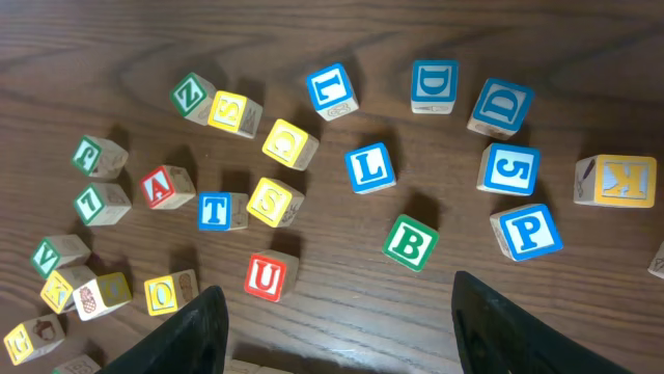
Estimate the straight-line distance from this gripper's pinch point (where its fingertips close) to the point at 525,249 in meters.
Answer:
0.172

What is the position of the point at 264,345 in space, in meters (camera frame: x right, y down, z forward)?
(-0.055, 0.137, 0.287)

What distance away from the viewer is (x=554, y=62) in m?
0.243

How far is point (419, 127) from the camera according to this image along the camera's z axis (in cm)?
26.5

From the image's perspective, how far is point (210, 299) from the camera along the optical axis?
8.6 centimetres

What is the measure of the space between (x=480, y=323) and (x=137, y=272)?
1.108 feet

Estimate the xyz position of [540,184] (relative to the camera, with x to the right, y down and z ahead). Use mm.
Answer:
(152, -1, 240)

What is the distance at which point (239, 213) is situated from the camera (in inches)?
11.10

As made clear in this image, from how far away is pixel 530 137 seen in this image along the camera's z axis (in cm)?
24.4

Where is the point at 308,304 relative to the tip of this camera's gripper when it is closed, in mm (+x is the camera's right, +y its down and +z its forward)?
(-16, 64, 184)

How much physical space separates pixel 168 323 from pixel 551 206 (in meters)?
0.254

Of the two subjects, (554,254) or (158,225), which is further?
(158,225)

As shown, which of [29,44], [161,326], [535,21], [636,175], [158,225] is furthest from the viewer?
[29,44]

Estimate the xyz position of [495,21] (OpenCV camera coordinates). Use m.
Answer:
(0.128, -0.125, 0.256)

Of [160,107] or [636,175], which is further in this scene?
[160,107]

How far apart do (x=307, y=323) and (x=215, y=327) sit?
0.677 feet

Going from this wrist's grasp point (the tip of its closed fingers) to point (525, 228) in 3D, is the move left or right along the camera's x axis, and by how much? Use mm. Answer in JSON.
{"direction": "right", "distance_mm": 126}

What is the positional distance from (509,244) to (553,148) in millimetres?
82

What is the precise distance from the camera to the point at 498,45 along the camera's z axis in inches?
9.99

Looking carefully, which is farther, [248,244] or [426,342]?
[248,244]

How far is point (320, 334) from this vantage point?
275mm

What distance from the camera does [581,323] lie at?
227 mm

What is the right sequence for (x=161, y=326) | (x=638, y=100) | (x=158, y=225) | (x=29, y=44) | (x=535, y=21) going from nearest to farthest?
1. (x=161, y=326)
2. (x=638, y=100)
3. (x=535, y=21)
4. (x=158, y=225)
5. (x=29, y=44)

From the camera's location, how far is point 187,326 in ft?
0.238

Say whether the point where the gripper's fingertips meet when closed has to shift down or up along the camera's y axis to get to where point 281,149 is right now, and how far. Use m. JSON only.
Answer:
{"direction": "up", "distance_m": 0.063}

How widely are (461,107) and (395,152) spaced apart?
6.0cm

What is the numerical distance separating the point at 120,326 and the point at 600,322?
403mm
